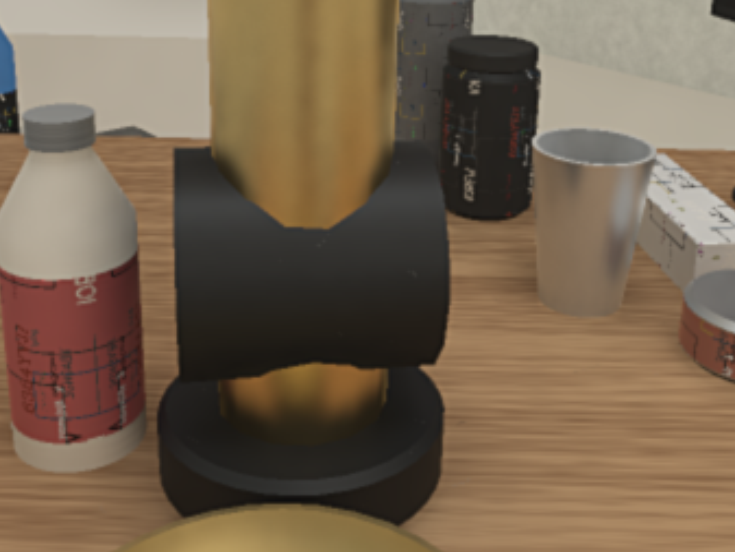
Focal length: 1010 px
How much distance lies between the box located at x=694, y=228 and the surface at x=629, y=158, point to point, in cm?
Straight-line distance, the box located at x=694, y=228 to the surface at x=629, y=158: 6.8 cm.
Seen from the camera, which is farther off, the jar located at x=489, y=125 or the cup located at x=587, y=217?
From the camera's viewpoint, the farther of the jar located at x=489, y=125 and the cup located at x=587, y=217 is the jar.
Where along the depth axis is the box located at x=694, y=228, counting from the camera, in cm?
The range from the camera to the box located at x=694, y=228 is 64.3 cm.
